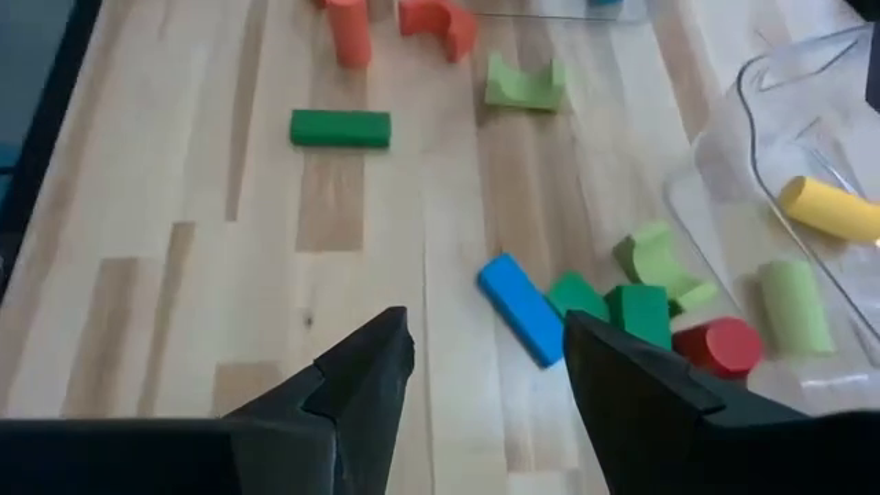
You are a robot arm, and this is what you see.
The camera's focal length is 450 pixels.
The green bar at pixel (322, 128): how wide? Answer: roughly 26 mm
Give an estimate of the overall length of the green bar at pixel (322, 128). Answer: roughly 74 mm
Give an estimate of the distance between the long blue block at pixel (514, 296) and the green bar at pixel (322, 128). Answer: roughly 188 mm
